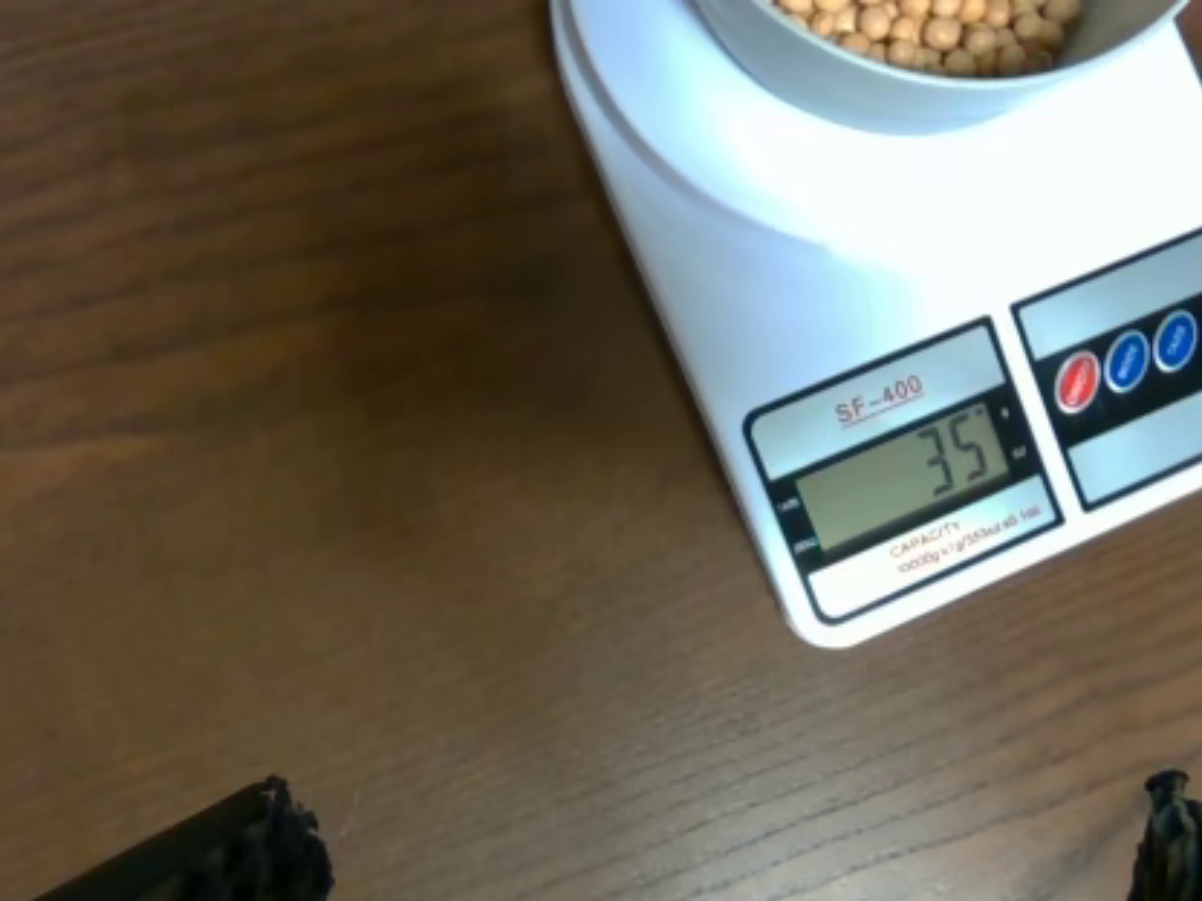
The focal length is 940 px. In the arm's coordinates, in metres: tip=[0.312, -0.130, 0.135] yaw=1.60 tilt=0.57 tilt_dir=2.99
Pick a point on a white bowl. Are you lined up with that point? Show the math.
White bowl: at (848, 88)
Spot straight below the gripper: (663, 711)
Error right in the picture ≈ 0.029 m
Error up in the picture ≈ 0.121 m
Picture right, in the arm's axes = (cos(yaw), sin(yaw)) = (cos(1.60), sin(1.60)) = (-0.029, 1.000)
Picture up, in the arm's axes = (-sin(yaw), cos(yaw)) = (-1.000, -0.029)
Move = error right · picture right + error up · picture up = 0.029 · (-0.029, 1.000) + 0.121 · (-1.000, -0.029) = (-0.122, 0.025) m
Target = tip + move = (0.312, -0.130) + (-0.122, 0.025) = (0.190, -0.105) m
Length of the move = √((-0.122)² + 0.025²) = 0.125 m
Lined up (within 0.02 m)? 0.125 ≥ 0.02, so no
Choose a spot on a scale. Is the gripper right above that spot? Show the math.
Scale: at (975, 316)
Spot straight below the gripper: (663, 711)
Error right in the picture ≈ 0.073 m
Error up in the picture ≈ 0.097 m
Picture right, in the arm's axes = (cos(yaw), sin(yaw)) = (cos(1.60), sin(1.60)) = (-0.029, 1.000)
Picture up, in the arm's axes = (-sin(yaw), cos(yaw)) = (-1.000, -0.029)
Move = error right · picture right + error up · picture up = 0.073 · (-0.029, 1.000) + 0.097 · (-1.000, -0.029) = (-0.099, 0.070) m
Target = tip + move = (0.312, -0.130) + (-0.099, 0.070) = (0.213, -0.060) m
Length of the move = √((-0.099)² + 0.070²) = 0.121 m
Lined up (within 0.02 m)? 0.121 ≥ 0.02, so no
